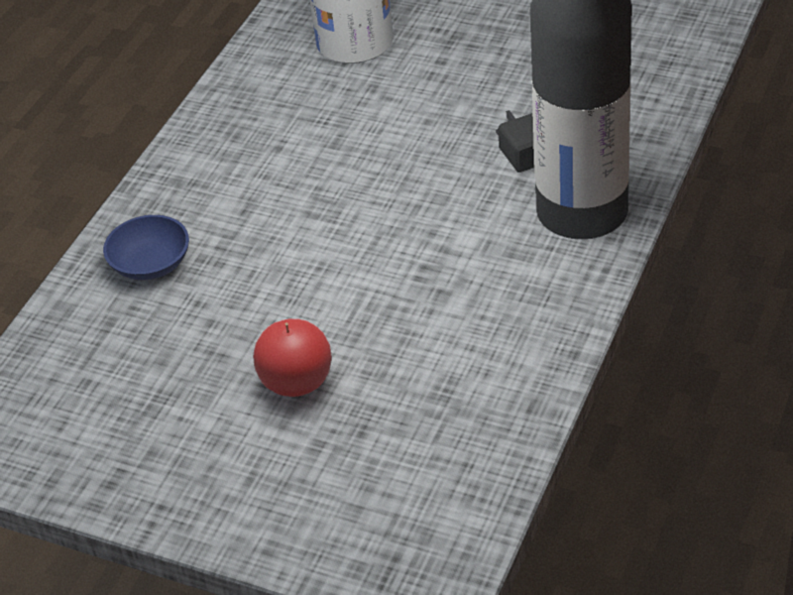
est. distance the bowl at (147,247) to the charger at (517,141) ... 37 centimeters
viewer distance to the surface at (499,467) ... 143 centimeters
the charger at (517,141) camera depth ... 167 centimeters
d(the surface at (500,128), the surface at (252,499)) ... 48 centimeters
